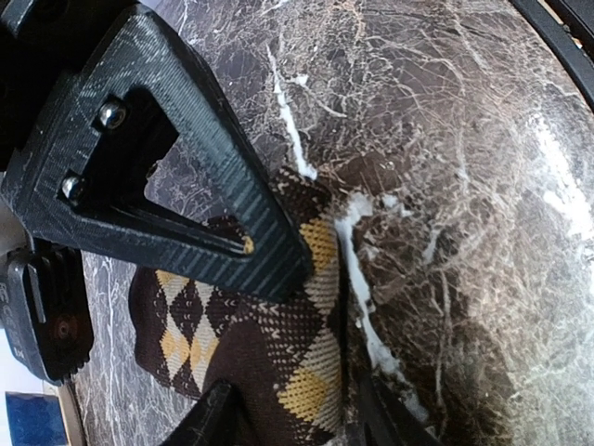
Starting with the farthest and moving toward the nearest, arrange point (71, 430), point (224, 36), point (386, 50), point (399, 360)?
point (71, 430) → point (224, 36) → point (386, 50) → point (399, 360)

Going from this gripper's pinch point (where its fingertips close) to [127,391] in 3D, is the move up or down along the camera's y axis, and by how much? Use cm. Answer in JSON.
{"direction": "down", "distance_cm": 8.1}

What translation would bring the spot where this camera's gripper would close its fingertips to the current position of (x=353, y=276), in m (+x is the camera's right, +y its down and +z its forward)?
(0.021, -0.033, 0.020)

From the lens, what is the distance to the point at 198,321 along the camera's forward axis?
0.139 meters

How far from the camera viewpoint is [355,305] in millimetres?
108

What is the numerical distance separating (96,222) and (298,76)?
4.65 inches

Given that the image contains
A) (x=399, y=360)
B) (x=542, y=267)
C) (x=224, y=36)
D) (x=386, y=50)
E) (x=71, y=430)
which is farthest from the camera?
(x=71, y=430)

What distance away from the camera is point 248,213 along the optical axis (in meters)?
0.076

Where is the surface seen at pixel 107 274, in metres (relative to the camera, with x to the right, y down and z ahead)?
(-0.170, 0.047, 0.262)

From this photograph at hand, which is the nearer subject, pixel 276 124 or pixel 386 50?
pixel 386 50

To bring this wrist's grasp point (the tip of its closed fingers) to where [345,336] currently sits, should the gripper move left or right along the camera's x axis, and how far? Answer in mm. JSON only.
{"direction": "right", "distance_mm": 18}

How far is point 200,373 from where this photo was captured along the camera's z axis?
0.130 meters

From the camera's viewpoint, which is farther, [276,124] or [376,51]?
[276,124]

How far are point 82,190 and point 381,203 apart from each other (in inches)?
3.70

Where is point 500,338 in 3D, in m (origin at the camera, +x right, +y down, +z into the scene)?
(0.062, 0.033, 0.075)

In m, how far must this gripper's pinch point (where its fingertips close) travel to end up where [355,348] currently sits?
0.026

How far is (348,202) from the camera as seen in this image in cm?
11.7

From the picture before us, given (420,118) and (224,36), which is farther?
(224,36)

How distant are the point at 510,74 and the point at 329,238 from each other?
86 millimetres

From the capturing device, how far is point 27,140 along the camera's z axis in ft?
0.198

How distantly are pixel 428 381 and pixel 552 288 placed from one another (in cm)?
4.8

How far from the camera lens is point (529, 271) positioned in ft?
0.241

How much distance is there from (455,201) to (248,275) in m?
0.068

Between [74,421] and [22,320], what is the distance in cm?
33.2

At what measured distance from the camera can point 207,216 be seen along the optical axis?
172 millimetres

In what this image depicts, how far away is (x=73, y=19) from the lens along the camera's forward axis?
47 millimetres

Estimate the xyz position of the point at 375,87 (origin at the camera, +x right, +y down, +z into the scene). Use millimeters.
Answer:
(35, -55, 118)
